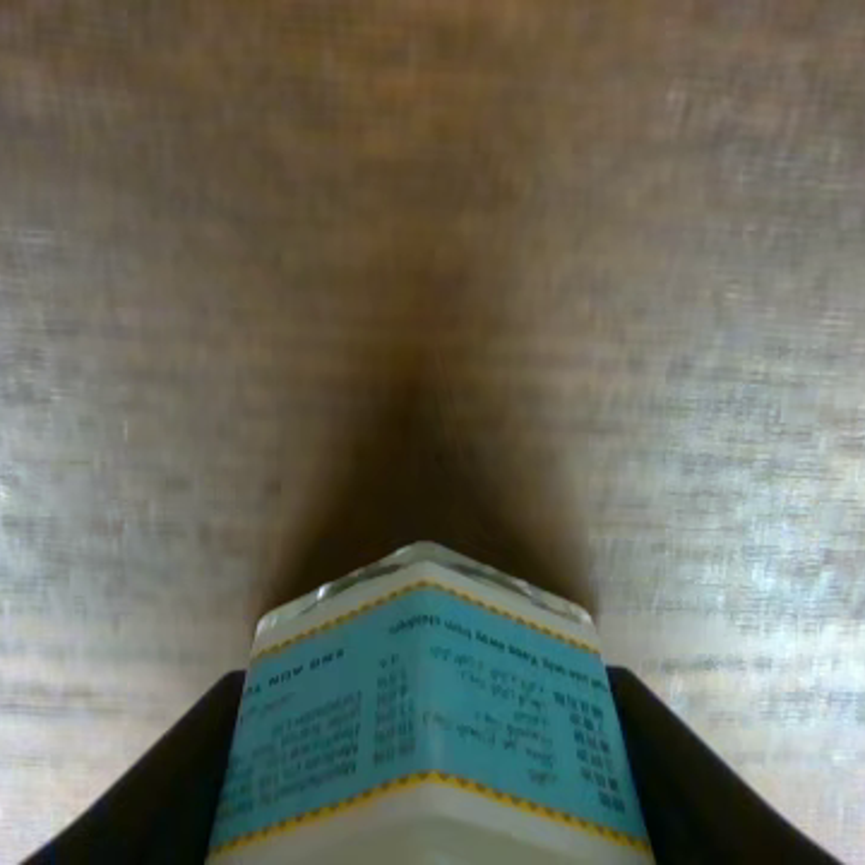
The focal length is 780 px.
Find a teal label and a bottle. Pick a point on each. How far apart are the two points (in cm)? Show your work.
Teal label: at (426, 693), depth ≈ 6.9 cm
Bottle: at (426, 753), depth ≈ 6.5 cm
Gap across the image ≈ 0.3 cm
Depth gap = 6.9 - 6.5 = 0.4 cm
Straight-line distance = √(gap across the image² + depth gap²) = √(0.3² + 0.4²) = 0.5 cm
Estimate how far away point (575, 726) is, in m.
0.075
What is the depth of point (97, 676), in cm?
9.9
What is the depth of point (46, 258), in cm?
6.9
